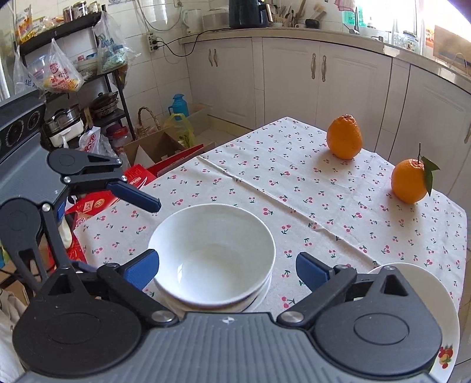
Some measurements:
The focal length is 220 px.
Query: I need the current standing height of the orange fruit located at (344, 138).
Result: Around 87mm.
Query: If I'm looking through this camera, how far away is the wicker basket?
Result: Around 1252mm.
